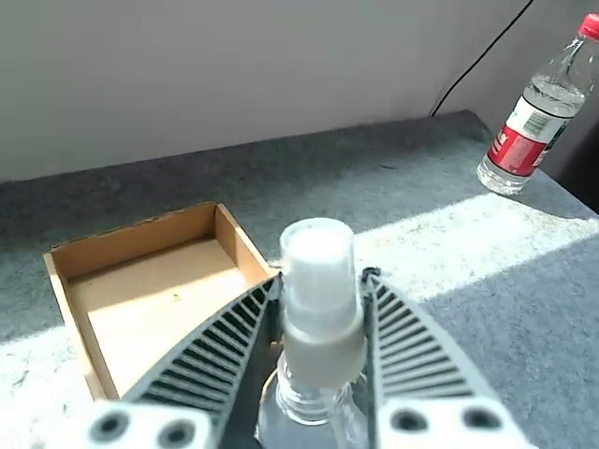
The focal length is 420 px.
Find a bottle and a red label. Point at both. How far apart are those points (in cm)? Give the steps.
Bottle: at (556, 93), depth ~ 49.1 cm
Red label: at (515, 153), depth ~ 54.2 cm
Difference across the image ~ 6.6 cm
Depth difference = 54.2 - 49.1 = 5.1 cm
Total distance = sqrt(difference across the image**2 + depth difference**2) = sqrt(6.6**2 + 5.1**2) = 8.3 cm
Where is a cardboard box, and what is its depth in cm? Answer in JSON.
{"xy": [138, 285], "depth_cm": 37.1}
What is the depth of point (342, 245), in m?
0.120
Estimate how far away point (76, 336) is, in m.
0.293
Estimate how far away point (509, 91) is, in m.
0.768
